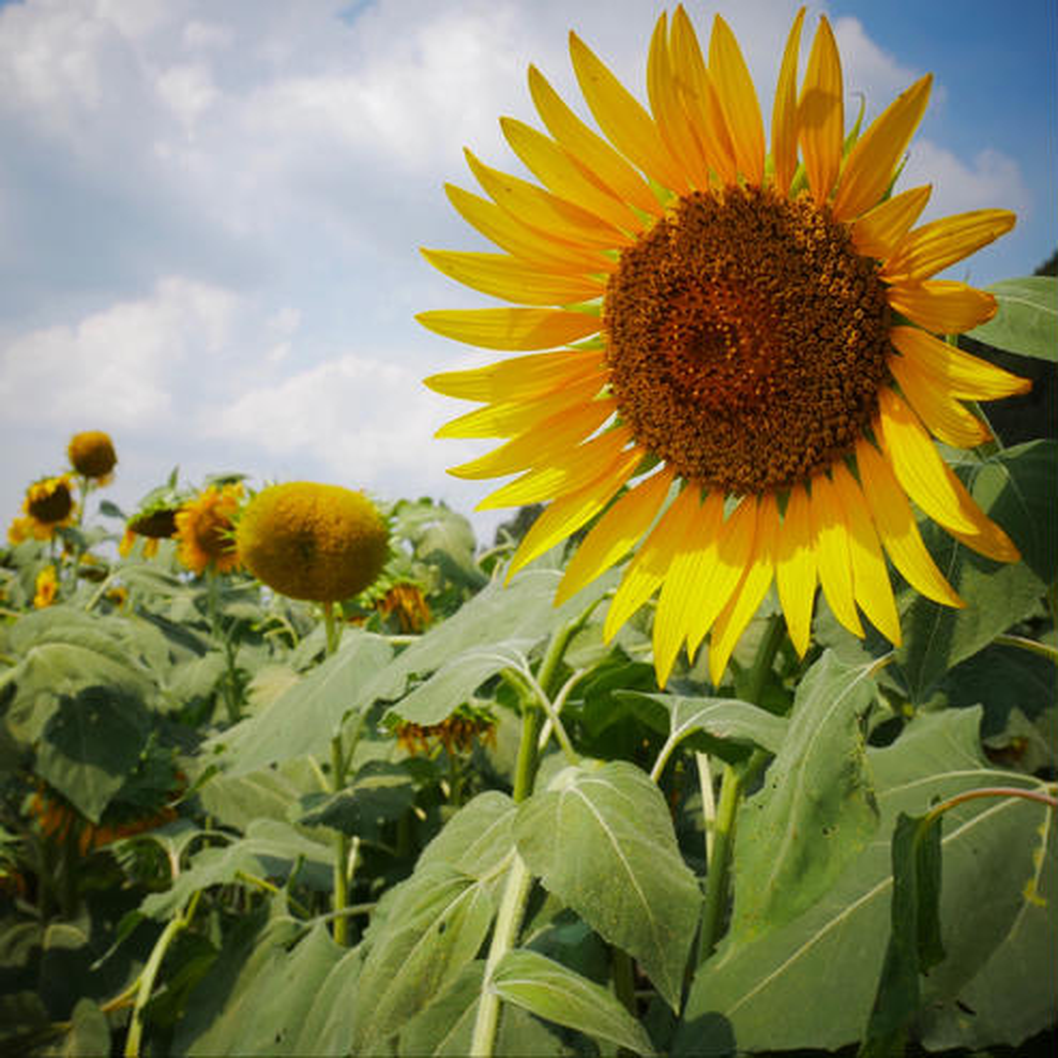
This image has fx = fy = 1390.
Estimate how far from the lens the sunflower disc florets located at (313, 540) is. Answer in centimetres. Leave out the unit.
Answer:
103.3
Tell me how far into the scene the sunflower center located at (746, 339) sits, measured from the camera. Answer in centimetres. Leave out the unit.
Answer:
60.0
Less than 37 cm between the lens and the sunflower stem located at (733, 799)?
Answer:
No.
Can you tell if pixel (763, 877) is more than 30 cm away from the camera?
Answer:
Yes.
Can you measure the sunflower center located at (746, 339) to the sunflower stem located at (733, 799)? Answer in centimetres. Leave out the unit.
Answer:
20.9
